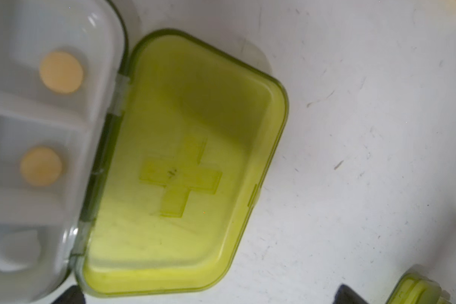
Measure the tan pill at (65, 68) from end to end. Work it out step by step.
True span ≈ 1.2 cm
Edge pixels: (47, 87), (76, 58)
Apparent span = sqrt((76 - 47)^2 + (87 - 58)^2) = 41 px
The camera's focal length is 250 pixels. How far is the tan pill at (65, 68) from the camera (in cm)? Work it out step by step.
Depth = focal length * true span / apparent span = 250 * 1.2 / 41 = 7.3 cm
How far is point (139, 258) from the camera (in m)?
0.116
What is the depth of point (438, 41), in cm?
16.9
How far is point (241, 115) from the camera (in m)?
0.116
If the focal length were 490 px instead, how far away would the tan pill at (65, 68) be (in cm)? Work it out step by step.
Depth = focal length * true span / apparent span = 490 * 1.2 / 41 = 14.3 cm
